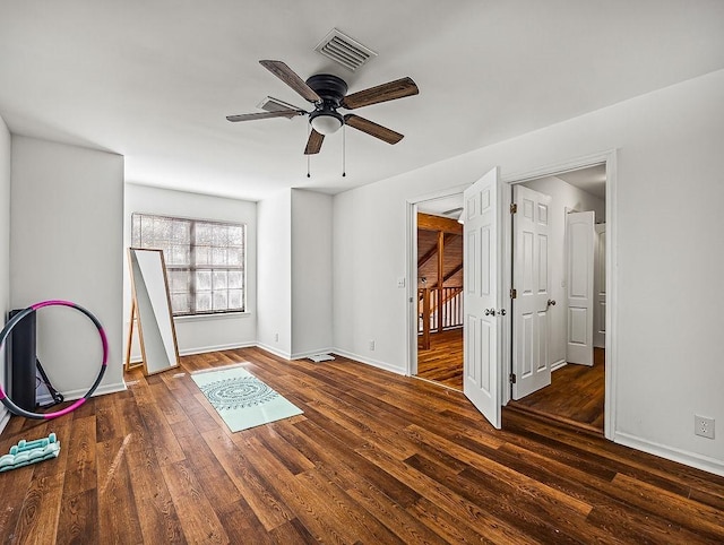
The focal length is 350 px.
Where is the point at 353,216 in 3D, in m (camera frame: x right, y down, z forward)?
(-0.12, -0.82, 5.19)

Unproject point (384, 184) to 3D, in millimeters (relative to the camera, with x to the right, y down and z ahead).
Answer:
(293, -1166, 4684)

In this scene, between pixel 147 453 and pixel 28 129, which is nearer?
pixel 147 453

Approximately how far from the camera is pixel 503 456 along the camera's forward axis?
242 cm

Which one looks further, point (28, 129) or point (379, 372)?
point (379, 372)

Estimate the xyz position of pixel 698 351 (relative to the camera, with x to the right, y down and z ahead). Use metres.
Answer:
(2.16, 0.51, 2.26)

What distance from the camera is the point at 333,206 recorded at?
5.57 meters

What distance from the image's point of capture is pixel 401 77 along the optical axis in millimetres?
2270

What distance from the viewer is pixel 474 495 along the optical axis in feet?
6.51

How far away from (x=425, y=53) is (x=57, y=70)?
7.53 feet

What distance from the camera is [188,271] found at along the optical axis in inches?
212

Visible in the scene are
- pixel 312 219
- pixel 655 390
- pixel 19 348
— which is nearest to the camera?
pixel 655 390

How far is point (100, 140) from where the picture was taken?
131 inches

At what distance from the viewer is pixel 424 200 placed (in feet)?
13.8

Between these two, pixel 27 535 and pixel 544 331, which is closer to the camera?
pixel 27 535

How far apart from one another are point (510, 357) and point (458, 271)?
453 centimetres

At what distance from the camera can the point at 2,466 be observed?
2238mm

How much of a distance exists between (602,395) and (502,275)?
5.66ft

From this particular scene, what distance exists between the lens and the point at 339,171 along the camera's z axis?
430cm

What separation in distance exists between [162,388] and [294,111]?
332 centimetres

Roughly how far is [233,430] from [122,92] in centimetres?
263

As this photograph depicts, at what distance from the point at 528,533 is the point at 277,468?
57.8 inches

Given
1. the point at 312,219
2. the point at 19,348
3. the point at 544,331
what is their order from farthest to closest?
the point at 312,219 → the point at 544,331 → the point at 19,348
